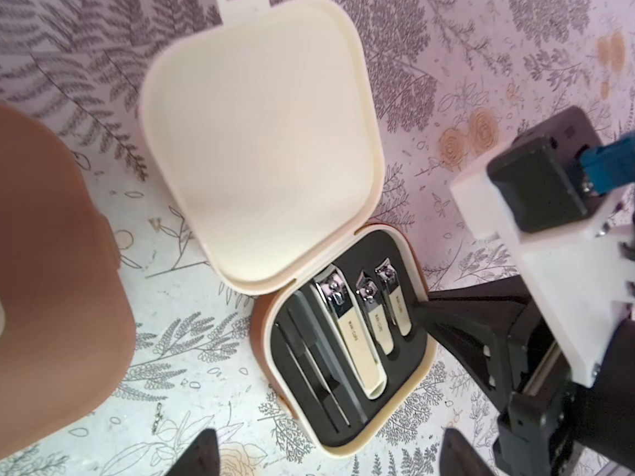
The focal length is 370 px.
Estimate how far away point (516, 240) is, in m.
0.13
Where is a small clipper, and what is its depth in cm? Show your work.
Location: (386, 271)
Endpoints: (383, 262), (404, 336)
Size in the image = sqrt((404 - 383)**2 + (336 - 262)**2) = 77 px
Real size ~ 4.6 cm
Depth = focal length * real size / size in the image = 370 * 4.6 / 77 = 22.1 cm
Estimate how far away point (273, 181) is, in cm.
17.6
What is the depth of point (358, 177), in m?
0.20
